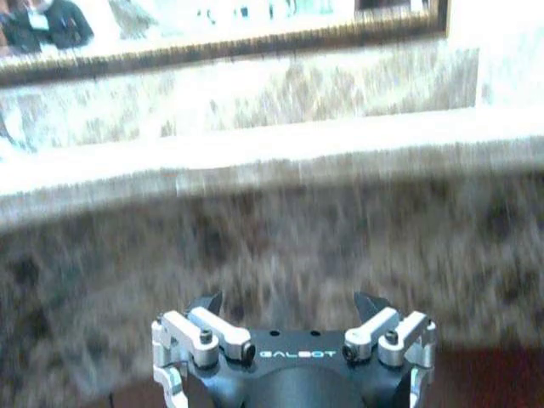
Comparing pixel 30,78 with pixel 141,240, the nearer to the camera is pixel 141,240.
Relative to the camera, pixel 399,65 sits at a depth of 0.629 m.
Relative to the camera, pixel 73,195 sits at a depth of 0.261 m.
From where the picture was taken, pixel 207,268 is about 0.352 m away.
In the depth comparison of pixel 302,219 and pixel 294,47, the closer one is pixel 302,219.
